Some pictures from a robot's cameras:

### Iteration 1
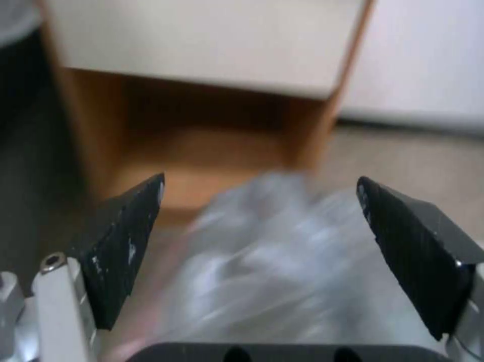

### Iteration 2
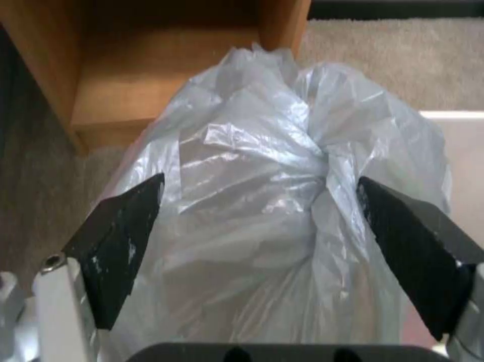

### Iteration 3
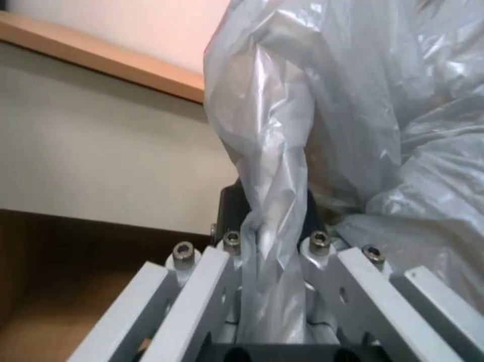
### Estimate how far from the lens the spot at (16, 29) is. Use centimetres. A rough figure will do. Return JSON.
{"value_cm": 23}

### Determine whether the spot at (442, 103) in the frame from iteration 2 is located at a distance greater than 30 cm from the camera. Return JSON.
{"value": true}

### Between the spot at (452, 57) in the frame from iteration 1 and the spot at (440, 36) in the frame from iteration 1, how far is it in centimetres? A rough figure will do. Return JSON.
{"value_cm": 8}

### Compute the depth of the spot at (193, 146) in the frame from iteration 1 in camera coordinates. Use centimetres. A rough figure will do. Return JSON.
{"value_cm": 56}

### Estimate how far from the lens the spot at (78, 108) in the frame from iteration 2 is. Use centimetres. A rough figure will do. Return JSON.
{"value_cm": 44}

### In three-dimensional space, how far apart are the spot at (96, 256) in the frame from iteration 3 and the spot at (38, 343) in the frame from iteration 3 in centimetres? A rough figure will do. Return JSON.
{"value_cm": 20}

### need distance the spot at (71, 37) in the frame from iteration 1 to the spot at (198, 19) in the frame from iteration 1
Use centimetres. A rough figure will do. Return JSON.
{"value_cm": 15}

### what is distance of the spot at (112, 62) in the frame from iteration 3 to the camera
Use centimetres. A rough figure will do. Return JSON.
{"value_cm": 26}

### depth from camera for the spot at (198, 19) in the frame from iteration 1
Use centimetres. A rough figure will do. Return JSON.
{"value_cm": 28}

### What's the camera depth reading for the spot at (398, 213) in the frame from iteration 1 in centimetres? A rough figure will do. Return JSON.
{"value_cm": 9}

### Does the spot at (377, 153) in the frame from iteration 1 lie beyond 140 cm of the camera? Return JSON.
{"value": false}

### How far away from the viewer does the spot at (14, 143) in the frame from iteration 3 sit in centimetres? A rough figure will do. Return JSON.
{"value_cm": 27}

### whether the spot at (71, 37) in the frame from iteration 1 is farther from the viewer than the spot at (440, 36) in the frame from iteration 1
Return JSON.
{"value": false}

